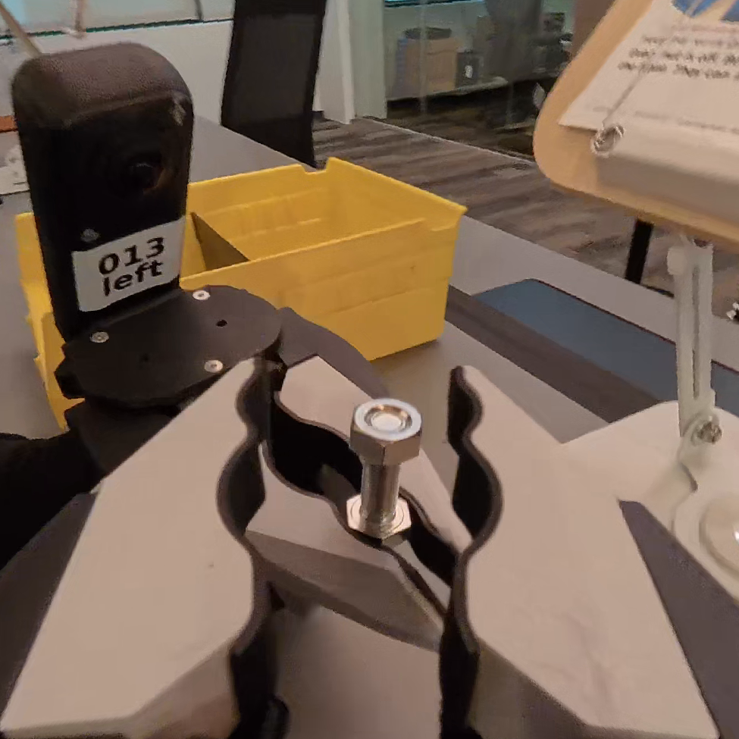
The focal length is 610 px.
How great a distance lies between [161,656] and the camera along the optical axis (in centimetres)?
6.5

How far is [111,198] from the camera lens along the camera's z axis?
7.07 inches

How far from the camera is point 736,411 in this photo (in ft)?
1.29

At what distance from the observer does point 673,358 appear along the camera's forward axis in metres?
0.46

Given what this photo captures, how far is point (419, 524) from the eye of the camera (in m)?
0.16

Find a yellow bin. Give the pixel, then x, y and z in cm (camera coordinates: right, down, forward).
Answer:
(340, 254), at (-1.9, -6.9, 40.4)

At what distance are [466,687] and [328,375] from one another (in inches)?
5.57

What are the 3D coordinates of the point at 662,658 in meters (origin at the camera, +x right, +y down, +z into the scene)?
(0.033, 0.034, 0.067)

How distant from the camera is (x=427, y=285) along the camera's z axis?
458mm

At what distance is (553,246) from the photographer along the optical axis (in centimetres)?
262.4

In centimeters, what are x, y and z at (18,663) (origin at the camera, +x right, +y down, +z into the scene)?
(-3.9, 3.3, 6.4)

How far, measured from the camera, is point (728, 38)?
25.9cm
